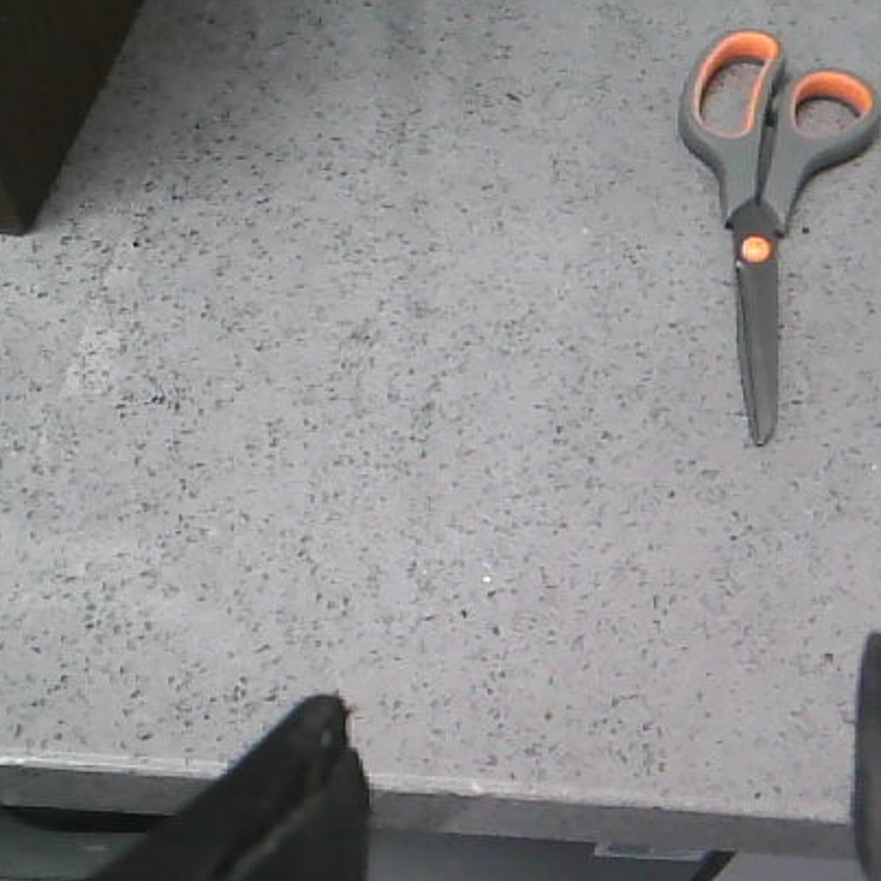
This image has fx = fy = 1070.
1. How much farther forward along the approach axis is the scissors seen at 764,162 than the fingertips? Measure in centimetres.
Still 32.7 cm.
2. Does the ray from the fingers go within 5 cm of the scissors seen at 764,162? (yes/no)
No.
